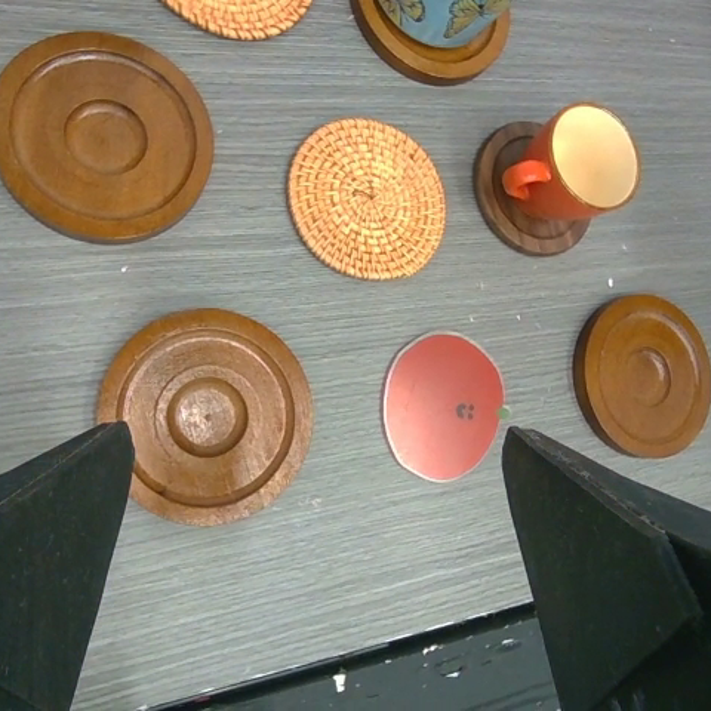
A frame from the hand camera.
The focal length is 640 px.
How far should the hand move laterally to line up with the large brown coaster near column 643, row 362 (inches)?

Right 8.5 in.

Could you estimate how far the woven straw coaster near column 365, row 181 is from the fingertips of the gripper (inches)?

10.0 in.

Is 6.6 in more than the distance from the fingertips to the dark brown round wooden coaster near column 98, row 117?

No.

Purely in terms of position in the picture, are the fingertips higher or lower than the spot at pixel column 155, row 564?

Higher.

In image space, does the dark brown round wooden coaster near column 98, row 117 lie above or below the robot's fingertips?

Above.

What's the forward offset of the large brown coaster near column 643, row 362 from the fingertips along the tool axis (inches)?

7.4 in.

